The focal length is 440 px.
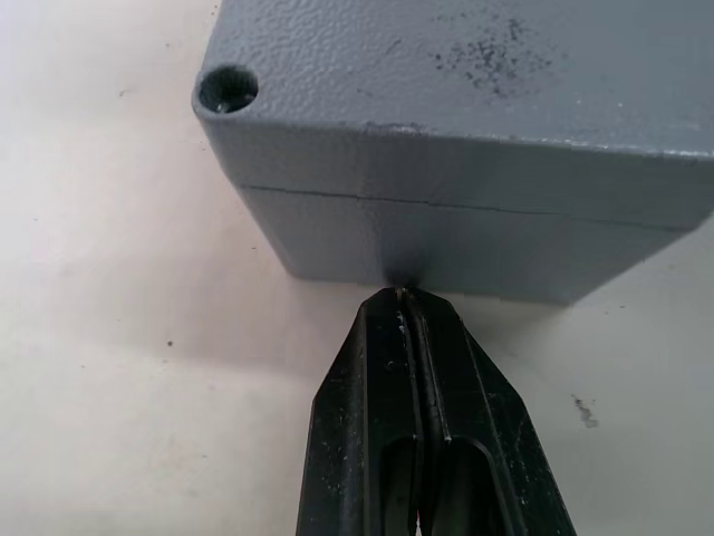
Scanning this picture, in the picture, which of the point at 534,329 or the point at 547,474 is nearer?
the point at 547,474

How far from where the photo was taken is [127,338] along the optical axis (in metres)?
0.100

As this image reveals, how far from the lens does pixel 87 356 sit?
9.9 cm

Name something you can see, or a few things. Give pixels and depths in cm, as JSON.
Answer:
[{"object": "lid", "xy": [469, 66], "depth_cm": 5.6}]

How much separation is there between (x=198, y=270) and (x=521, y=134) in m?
0.080

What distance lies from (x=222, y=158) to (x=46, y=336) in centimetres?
7.4

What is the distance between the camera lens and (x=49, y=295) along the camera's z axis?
0.105m

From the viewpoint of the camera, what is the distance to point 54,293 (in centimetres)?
10.5

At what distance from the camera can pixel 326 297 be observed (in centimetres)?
10.1

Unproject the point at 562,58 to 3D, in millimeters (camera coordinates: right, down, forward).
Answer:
(27, -27, 56)

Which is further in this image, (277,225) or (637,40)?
(277,225)

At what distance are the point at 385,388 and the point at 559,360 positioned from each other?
49 millimetres

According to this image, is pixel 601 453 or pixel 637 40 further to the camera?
pixel 601 453

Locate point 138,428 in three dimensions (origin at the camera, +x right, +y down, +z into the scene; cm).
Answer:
(-4.7, 3.4, 9.3)

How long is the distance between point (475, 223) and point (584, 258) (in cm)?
2.2

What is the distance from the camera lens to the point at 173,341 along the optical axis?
0.099m

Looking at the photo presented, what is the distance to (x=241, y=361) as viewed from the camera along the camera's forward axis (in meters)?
0.097

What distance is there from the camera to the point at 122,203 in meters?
0.113
